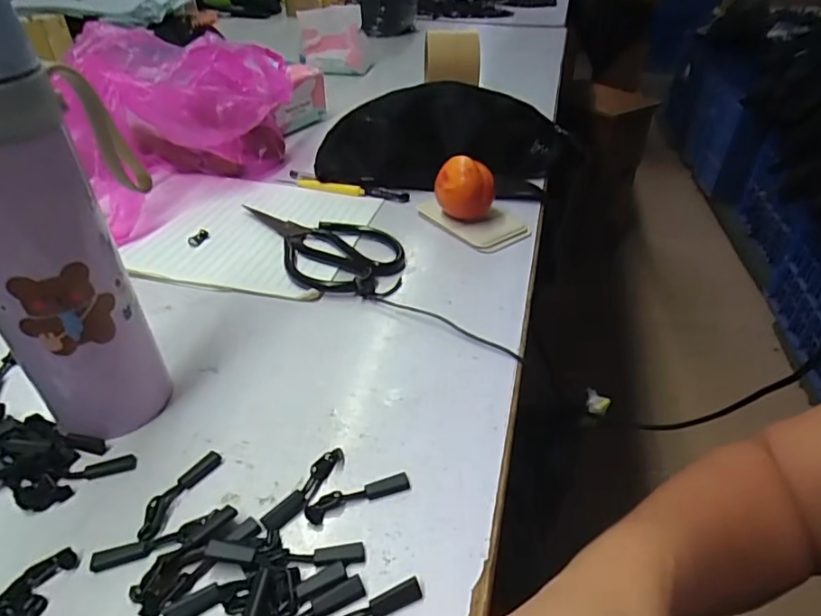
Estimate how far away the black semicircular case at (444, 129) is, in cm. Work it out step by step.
Opposite edges: (325, 134), (581, 154)
Physical span across the line of sight ≈ 28.3 cm
Span in pixels = √((581 − 325)² + (154 − 134)²) = 257 px
Focal length ≈ 520 px
Distance from the camera = focal length × physical span / span in pixels = 520 × 28.3 / 257 = 57.3 cm
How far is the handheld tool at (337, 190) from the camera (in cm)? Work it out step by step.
Opposite edges: (278, 181), (408, 198)
Physical span across the line of sight ≈ 14.0 cm
Span in pixels = √((408 − 278)² + (198 − 181)²) = 131 px
Distance from the camera = focal length × physical span / span in pixels = 520 × 14.0 / 131 = 55.6 cm
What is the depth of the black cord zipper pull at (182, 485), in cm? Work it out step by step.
Opposite edges: (214, 451), (137, 537)
Physical span across the line of sight ≈ 6.2 cm
Span in pixels = √((214 − 137)² + (537 − 451)²) = 115 px
Distance from the camera = focal length × physical span / span in pixels = 520 × 6.2 / 115 = 28.0 cm
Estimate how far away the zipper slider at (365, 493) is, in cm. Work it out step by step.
Opposite edges: (305, 516), (408, 476)
Physical span across the line of sight ≈ 5.9 cm
Span in pixels = √((408 − 305)² + (516 − 476)²) = 110 px
Distance from the camera = focal length × physical span / span in pixels = 520 × 5.9 / 110 = 27.9 cm
